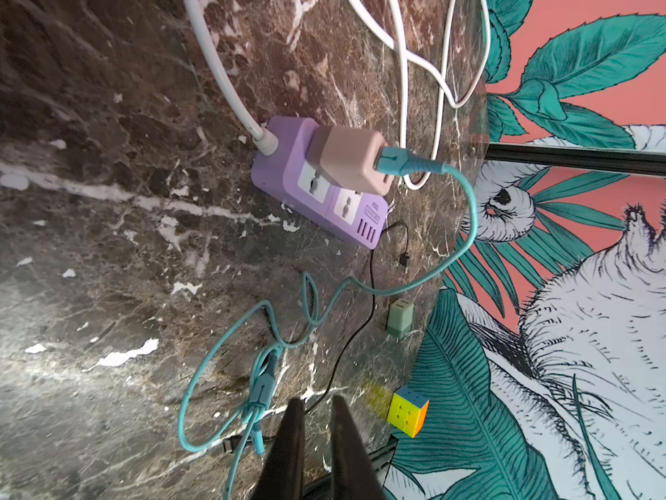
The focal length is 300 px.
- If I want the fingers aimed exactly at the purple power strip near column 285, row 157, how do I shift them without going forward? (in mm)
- left 18 mm, up 47 mm
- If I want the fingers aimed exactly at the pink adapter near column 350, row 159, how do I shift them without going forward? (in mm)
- right 20 mm, up 49 mm
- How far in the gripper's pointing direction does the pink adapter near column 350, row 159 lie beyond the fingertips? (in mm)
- 115 mm
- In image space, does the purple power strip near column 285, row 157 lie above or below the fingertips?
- above
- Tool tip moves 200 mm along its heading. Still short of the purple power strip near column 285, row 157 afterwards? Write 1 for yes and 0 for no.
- 0
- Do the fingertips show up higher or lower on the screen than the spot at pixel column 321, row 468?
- higher
